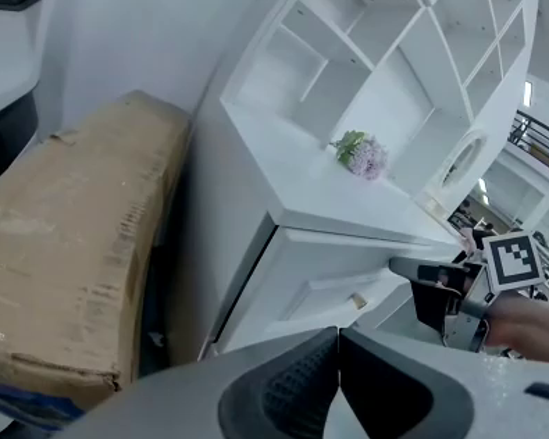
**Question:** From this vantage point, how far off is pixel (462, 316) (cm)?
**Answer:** 15.7 centimetres

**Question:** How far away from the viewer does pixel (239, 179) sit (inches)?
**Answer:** 8.7 inches

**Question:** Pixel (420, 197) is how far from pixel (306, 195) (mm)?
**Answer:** 1538 millimetres

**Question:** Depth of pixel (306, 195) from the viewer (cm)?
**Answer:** 18.2 centimetres

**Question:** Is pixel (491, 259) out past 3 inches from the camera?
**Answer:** Yes

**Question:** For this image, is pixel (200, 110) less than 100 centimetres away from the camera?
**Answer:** Yes

